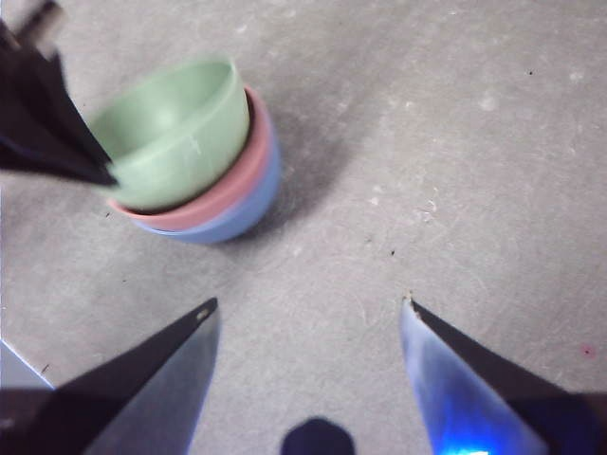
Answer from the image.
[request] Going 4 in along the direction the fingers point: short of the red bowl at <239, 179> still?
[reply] yes
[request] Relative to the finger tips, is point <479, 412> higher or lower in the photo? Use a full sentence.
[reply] Point <479, 412> is lower in the photo.
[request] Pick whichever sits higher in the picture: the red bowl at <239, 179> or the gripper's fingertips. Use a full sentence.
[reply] In the picture, the red bowl at <239, 179> appears higher than the gripper's fingertips.
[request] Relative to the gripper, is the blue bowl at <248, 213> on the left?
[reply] yes
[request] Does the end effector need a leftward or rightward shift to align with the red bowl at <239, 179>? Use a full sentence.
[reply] In the photo, the red bowl at <239, 179> is found to the left of the gripper.
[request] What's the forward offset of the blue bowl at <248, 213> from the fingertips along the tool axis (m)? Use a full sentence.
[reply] The approach depth from the fingertips to the blue bowl at <248, 213> is about 0.19 m.
